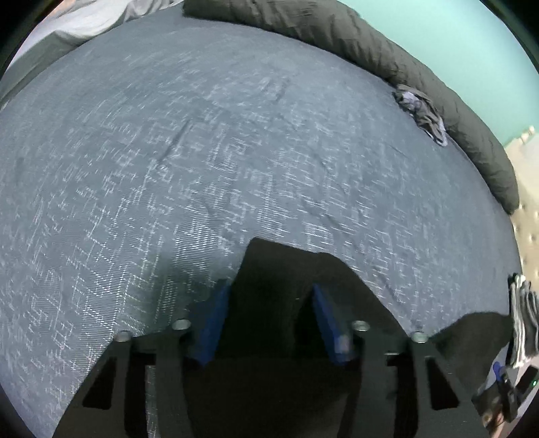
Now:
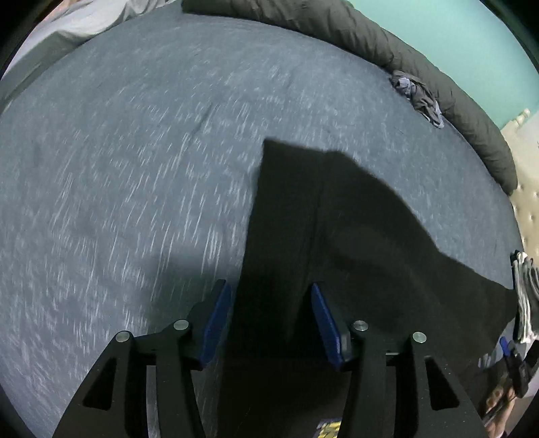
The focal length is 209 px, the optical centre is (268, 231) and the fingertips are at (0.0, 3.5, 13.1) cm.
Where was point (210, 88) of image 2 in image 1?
[189, 103]
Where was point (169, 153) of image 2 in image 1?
[132, 184]
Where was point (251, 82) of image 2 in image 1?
[235, 96]
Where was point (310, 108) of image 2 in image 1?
[298, 127]
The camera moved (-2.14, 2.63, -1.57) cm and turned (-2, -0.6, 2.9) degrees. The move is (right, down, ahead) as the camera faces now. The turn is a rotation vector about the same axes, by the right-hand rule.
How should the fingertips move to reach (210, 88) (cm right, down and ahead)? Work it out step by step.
Match in image 1: (189, 103)
Lens distortion: too large to triangulate
Estimated depth ~ 18.3 cm
Right of the camera ~ -6.4 cm
Down from the camera ~ -15.7 cm
From the fingertips = (right, down, depth) - fingertips = (-6.4, -15.7, 18.3) - (0.0, 3.5, 13.1) = (-6.4, -19.2, 5.2) cm
Between the fingers? no
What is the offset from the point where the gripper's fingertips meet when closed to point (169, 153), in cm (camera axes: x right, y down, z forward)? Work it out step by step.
Match in image 1: (132, 184)
Lens distortion: too large to triangulate
Estimated depth ~ 14.0 cm
Right of the camera ~ -7.6 cm
Down from the camera ~ -6.0 cm
From the fingertips = (right, down, depth) - fingertips = (-7.6, -6.0, 14.0) - (0.0, 3.5, 13.1) = (-7.6, -9.5, 0.9) cm
Between the fingers? no
